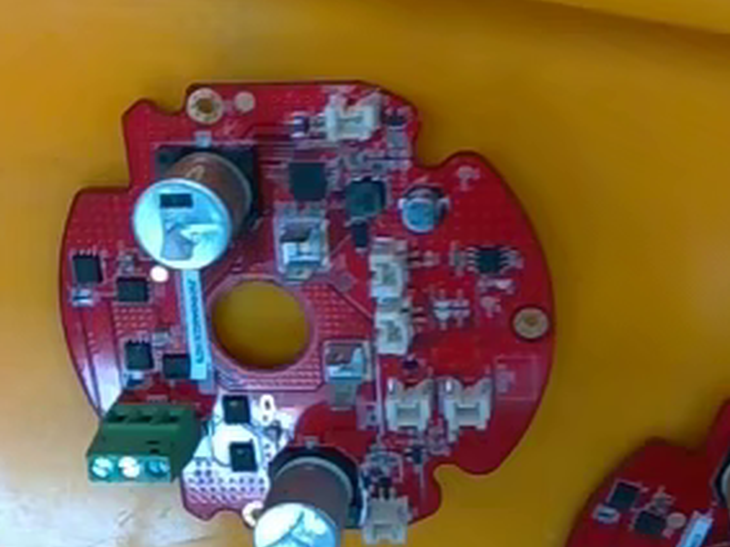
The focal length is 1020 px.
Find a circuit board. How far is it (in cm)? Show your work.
Position in the image: (419, 316)
Edges: (63, 312), (553, 312)
Size in pixels = 553 - 63 = 490 px
Real size ≈ 9.1 cm
Distance = focal length × real size / size in pixels = 1020 × 9.1 / 490 = 18.9 cm
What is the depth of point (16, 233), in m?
0.185
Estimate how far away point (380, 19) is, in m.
0.180
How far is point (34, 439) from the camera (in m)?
0.199
